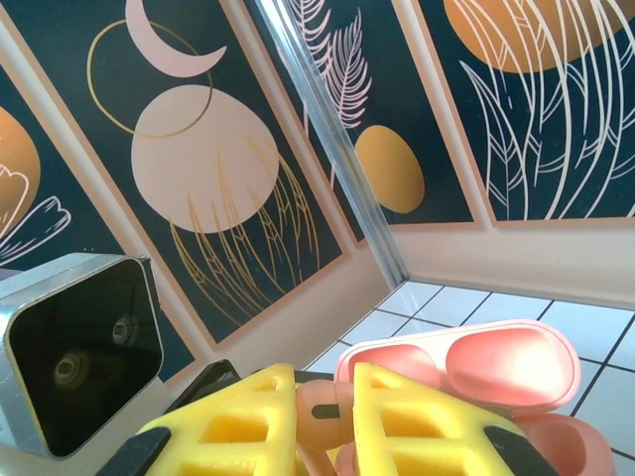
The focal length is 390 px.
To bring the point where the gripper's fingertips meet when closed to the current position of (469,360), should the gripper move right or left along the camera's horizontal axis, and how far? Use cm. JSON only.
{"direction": "right", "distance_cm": 3.7}

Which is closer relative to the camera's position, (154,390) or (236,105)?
(154,390)

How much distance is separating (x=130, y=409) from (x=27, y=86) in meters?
0.61

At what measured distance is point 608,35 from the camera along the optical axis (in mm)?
389

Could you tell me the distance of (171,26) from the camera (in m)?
0.64

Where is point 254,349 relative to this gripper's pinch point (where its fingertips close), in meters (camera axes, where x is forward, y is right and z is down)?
(0.628, -0.118, 0.163)

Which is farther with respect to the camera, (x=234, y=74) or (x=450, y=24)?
(x=234, y=74)

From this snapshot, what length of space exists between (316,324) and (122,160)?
0.46m

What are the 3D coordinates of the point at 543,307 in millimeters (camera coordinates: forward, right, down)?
(558, 324, 94)

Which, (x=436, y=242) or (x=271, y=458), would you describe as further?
(x=436, y=242)

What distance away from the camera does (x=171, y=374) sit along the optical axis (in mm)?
649

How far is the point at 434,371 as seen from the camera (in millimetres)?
102

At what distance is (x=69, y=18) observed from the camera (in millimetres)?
571

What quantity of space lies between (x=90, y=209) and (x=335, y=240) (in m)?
0.45

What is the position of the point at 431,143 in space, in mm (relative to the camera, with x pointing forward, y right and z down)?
(632, 184, -160)

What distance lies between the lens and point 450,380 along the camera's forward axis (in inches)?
3.94

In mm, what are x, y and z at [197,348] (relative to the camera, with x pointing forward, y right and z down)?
(672, -205, 183)

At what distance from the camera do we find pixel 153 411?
13.1 cm

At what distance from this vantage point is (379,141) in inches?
28.39

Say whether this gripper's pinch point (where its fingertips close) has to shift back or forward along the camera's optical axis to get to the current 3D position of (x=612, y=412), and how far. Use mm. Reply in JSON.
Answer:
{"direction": "forward", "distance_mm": 288}

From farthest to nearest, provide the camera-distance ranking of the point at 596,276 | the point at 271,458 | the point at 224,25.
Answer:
the point at 224,25 > the point at 596,276 > the point at 271,458

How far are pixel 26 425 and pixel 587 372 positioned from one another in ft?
1.69

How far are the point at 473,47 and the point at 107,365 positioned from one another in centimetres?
54.8

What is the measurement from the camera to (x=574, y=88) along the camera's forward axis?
43.5 cm

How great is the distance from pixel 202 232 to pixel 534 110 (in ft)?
1.73

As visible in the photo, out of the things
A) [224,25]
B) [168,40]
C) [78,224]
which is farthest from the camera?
[224,25]

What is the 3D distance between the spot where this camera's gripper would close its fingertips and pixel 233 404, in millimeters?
28
